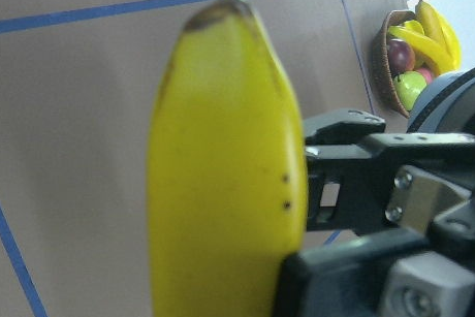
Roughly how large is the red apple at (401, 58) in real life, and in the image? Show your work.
Physical size ≈ 6.4 cm
Opposite edges: (399, 39), (403, 72)
Apparent size = √((403 − 399)² + (72 − 39)²) = 33 px
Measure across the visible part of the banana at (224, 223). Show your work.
Physical size ≈ 3.8 cm
Opposite edges: (149, 223), (305, 223)
Apparent size = 305 − 149 = 156 px
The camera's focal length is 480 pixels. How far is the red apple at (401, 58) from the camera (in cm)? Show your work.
Distance = focal length × physical size ÷ apparent size = 480 × 6.4 ÷ 33 = 93.1 cm
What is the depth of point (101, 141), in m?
0.459
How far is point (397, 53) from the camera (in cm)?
94.6
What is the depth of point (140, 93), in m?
0.502
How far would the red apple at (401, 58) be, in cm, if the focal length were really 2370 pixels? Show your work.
Distance = focal length × physical size ÷ apparent size = 2370 × 6.4 ÷ 33 = 459.6 cm
